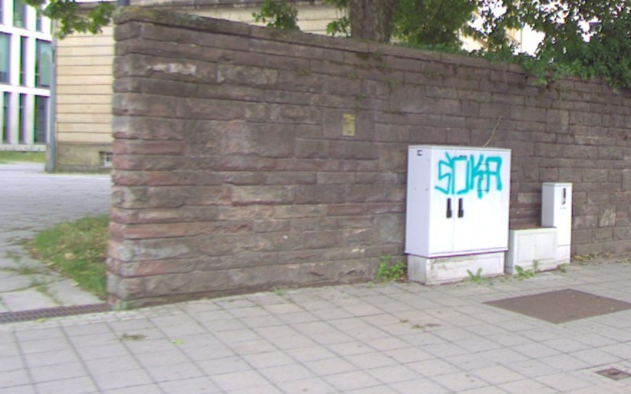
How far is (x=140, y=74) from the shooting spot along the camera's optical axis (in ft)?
20.9

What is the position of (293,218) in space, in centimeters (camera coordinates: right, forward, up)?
(-18, 720, -19)

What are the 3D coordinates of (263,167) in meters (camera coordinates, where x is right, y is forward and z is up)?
(-0.44, 7.02, 0.26)

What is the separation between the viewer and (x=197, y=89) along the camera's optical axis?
21.7 ft

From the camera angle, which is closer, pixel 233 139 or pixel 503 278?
pixel 233 139

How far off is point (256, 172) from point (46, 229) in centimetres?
426

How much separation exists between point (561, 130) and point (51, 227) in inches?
258

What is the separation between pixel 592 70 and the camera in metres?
9.25

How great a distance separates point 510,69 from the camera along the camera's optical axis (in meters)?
8.59

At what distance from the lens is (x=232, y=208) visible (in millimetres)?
6873

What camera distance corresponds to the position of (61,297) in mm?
6723

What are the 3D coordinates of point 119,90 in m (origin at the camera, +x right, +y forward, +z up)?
(-1.56, 6.51, 0.84)

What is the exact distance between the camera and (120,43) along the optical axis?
21.3 ft

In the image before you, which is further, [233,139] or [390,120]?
[390,120]

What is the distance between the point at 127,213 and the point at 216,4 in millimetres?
21562

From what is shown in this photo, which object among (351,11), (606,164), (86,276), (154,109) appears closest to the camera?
(154,109)

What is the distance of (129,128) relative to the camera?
6.36 m

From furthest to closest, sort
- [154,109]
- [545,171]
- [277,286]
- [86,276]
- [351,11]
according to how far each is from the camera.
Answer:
[351,11]
[545,171]
[86,276]
[277,286]
[154,109]

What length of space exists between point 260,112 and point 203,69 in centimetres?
64

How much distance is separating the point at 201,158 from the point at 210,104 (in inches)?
17.7

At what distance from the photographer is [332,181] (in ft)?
24.3

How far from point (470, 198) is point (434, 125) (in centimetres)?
88
